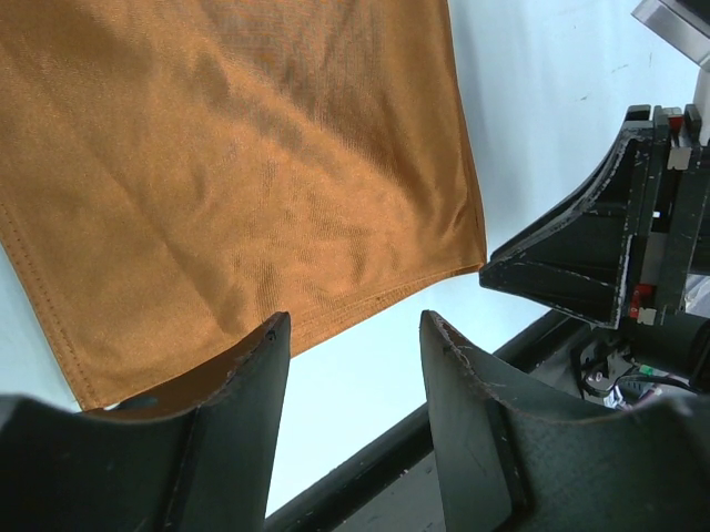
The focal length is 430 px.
1. What is the distance between the spot at column 94, row 134 and the spot at column 246, row 169, measured point to point in millimetres? Number only.
67
2. Range to the spot at column 171, row 502 in millimetres? Number only.
62
3. Need depth of the spot at column 94, row 134 from the camera. In millimetres, please. Number only.
185
4. The spot at column 52, row 289 — depth in millimetres? Number only.
187
5. Give me the direct distance from the spot at column 80, row 361 to the spot at column 394, row 68. In millimetres, please. Number only.
227
